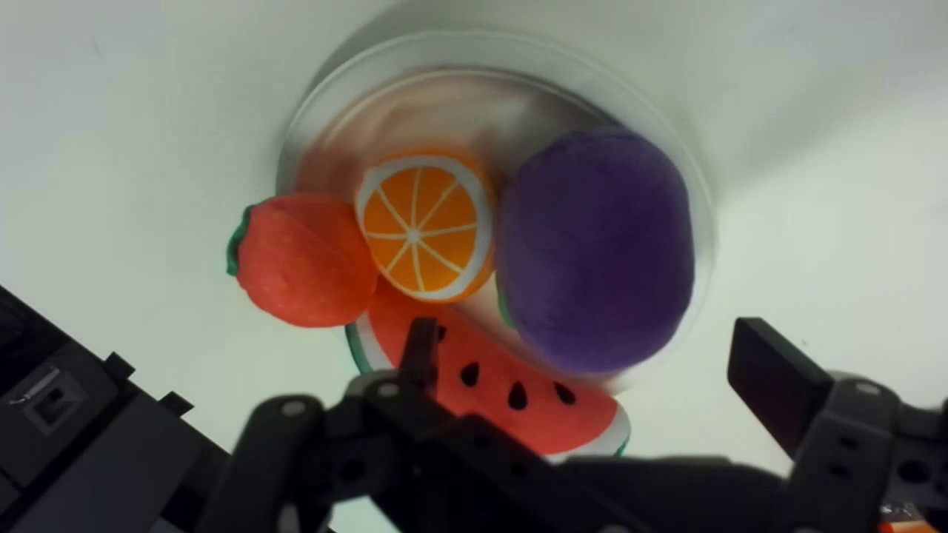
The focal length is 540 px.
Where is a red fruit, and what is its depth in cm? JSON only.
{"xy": [307, 260], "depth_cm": 18.8}
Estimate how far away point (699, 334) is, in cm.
23.3
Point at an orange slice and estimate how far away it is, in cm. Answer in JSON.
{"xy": [415, 223], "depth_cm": 18.5}
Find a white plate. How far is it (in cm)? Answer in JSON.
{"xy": [474, 50], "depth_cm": 18.6}
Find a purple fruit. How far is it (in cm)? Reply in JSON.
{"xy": [596, 252], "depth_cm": 15.9}
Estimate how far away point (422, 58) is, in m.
0.190
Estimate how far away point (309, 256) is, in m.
0.188
